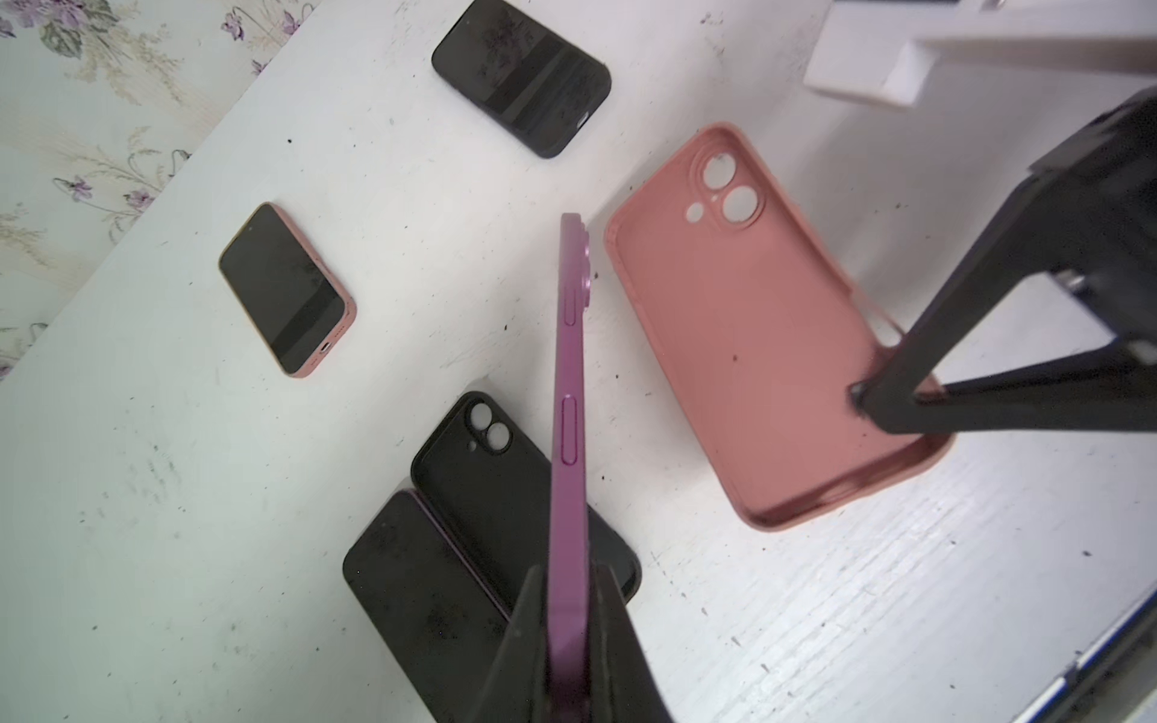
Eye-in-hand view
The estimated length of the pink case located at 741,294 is 14.5 centimeters.
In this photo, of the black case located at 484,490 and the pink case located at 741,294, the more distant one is the black case.
